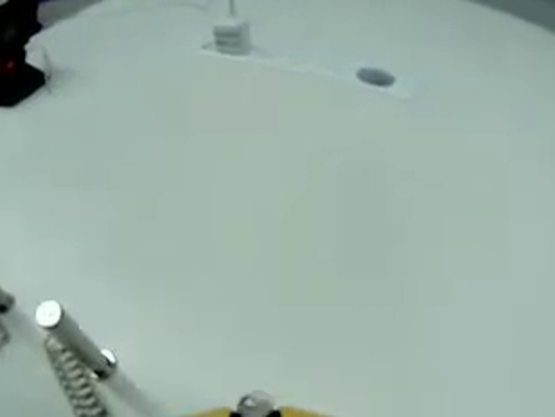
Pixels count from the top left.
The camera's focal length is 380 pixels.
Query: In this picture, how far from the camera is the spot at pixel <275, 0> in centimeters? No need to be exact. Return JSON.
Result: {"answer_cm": 59}
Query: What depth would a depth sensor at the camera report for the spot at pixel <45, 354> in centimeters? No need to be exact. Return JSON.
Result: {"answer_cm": 17}
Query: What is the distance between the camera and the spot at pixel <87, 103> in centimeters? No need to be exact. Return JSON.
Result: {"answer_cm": 36}
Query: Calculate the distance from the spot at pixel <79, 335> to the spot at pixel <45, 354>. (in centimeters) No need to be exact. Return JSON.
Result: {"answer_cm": 6}
